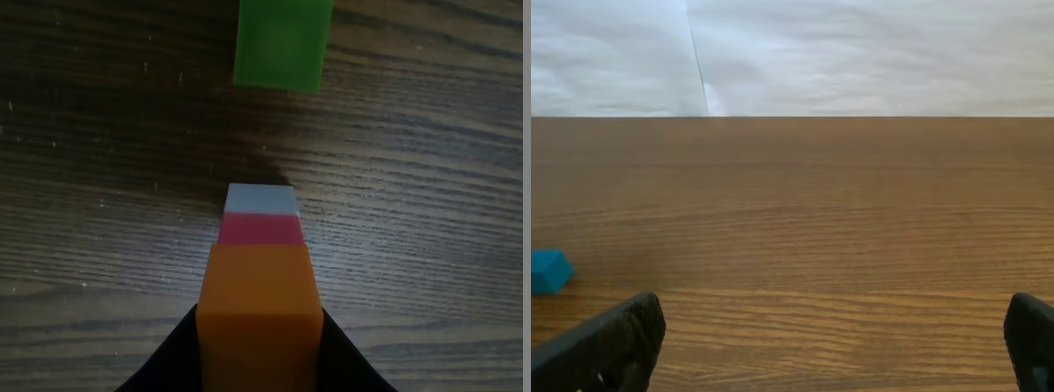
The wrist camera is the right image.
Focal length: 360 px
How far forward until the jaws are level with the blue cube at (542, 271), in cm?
15.3 centimeters
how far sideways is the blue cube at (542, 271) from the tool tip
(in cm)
24.4 centimeters to the left
